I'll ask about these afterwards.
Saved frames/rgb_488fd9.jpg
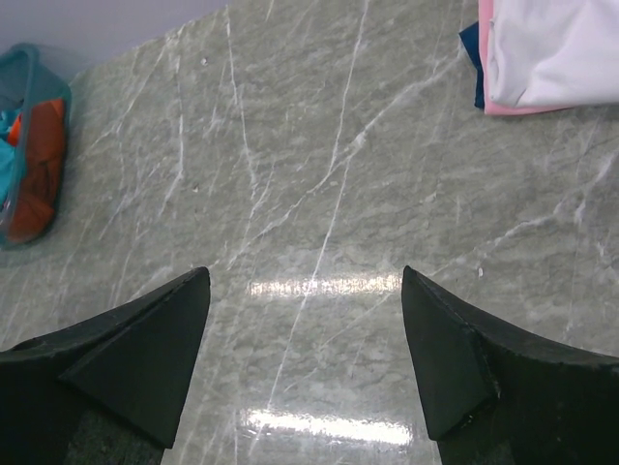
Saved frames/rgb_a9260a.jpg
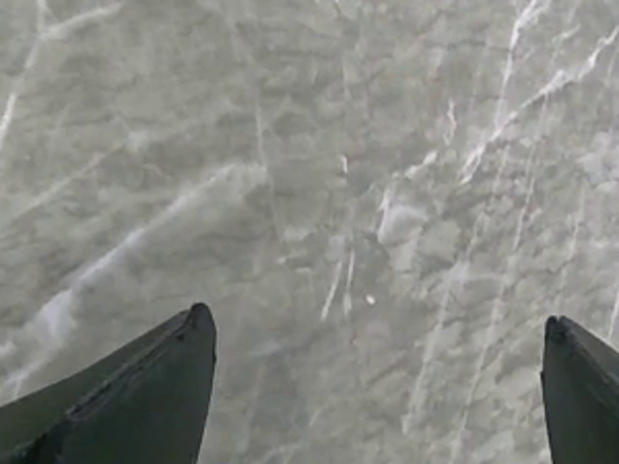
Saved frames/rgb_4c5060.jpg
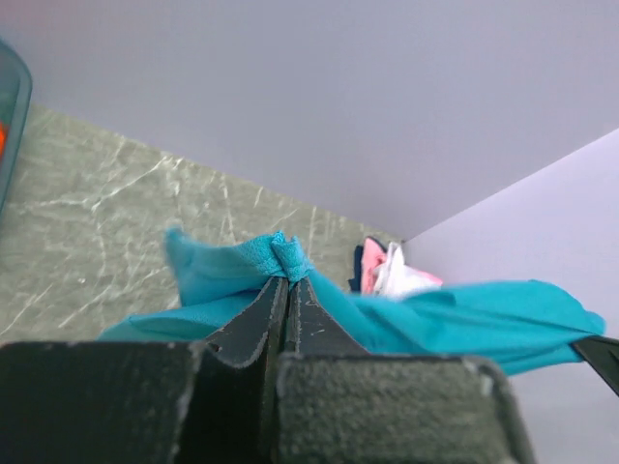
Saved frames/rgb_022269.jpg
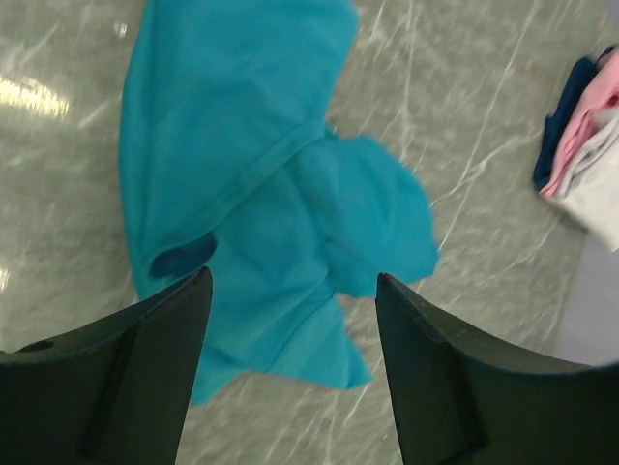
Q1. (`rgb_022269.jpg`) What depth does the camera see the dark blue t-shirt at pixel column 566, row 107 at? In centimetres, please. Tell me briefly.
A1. About 53.2 cm from the camera.

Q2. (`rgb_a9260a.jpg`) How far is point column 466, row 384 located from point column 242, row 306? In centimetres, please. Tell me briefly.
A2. Somewhere around 11.2 cm.

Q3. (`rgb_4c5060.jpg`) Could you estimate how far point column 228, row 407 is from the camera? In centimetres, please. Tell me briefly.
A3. Around 5.0 cm.

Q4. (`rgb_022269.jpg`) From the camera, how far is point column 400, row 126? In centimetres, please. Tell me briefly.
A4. I'd say 37.9 cm.

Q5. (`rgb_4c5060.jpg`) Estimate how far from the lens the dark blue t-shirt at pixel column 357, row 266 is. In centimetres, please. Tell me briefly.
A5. Roughly 89.6 cm.

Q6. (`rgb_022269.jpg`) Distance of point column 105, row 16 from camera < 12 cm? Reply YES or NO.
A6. NO

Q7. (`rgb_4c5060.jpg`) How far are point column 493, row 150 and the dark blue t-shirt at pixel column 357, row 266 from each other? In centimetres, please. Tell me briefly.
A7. Close to 38.5 cm.

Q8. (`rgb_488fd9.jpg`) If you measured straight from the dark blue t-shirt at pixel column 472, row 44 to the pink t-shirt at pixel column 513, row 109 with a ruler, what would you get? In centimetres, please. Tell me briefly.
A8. Straight line: 9.5 cm.

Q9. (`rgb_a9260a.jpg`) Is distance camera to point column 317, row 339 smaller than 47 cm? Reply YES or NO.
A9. YES

